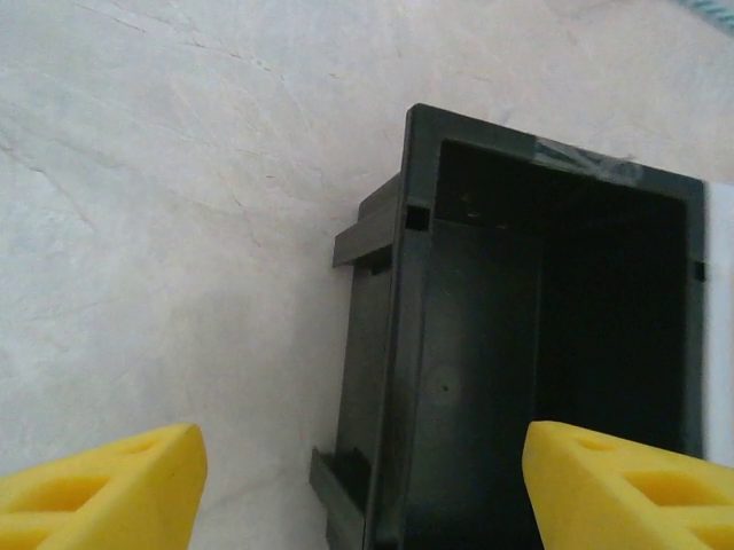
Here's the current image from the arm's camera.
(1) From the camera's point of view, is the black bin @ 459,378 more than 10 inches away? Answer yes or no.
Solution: no
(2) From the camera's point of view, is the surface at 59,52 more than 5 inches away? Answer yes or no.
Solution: yes
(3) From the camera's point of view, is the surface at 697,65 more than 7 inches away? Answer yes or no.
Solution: yes
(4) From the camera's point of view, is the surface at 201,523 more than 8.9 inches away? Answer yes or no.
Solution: no
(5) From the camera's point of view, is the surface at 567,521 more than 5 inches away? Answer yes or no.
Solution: no
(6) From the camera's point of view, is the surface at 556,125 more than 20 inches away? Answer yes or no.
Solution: no
